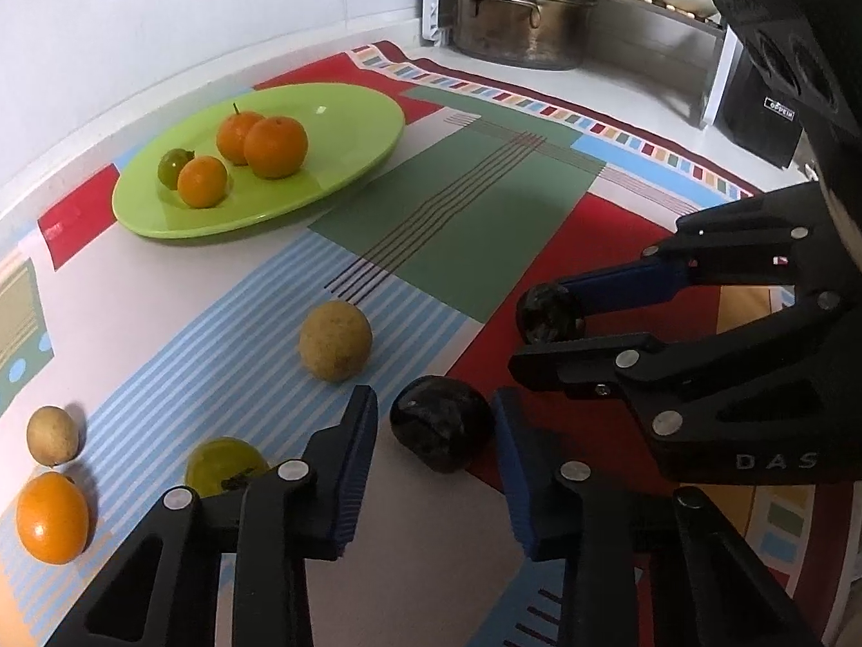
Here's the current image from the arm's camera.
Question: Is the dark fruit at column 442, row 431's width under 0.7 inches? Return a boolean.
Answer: false

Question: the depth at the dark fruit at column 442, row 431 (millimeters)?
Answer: 106 millimeters

